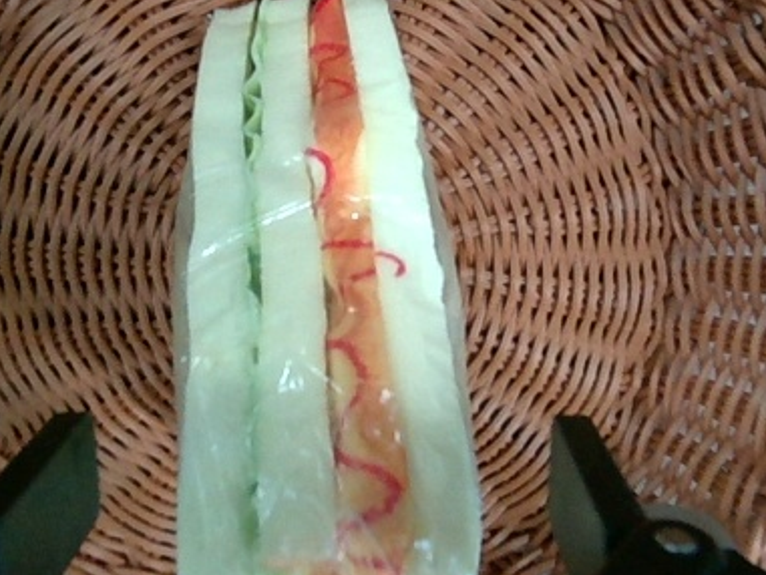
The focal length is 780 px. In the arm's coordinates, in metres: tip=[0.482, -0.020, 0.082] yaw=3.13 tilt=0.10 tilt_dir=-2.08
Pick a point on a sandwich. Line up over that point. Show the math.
Sandwich: pixel (322, 334)
Going straight down, the gripper lands at: (329, 435)
Offset right in the picture ≈ 0.000 m
Offset up in the picture ≈ 0.027 m
Picture right, in the arm's axes = (cos(yaw), sin(yaw)) = (cos(3.13), sin(3.13)) = (-1.000, 0.012)
Picture up, in the arm's axes = (-sin(yaw), cos(yaw)) = (-0.012, -1.000)
Move = offset right × picture right + offset up × picture up = 0.000 × (-1.000, 0.012) + 0.027 × (-0.012, -1.000) = (0.000, -0.027) m
Target = tip + move = (0.482, -0.020) + (0.000, -0.027) = (0.482, -0.047) m
Length of the move = √(0.000² + (-0.027)²) = 0.027 m
Lined up before the move (within 0.02 m)? 0.027 ≥ 0.02, so no
